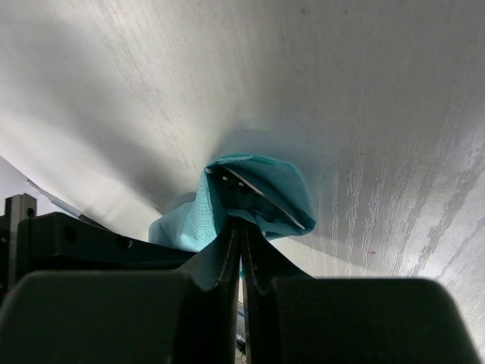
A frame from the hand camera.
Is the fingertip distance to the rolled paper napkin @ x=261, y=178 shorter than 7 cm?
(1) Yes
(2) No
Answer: (1) Yes
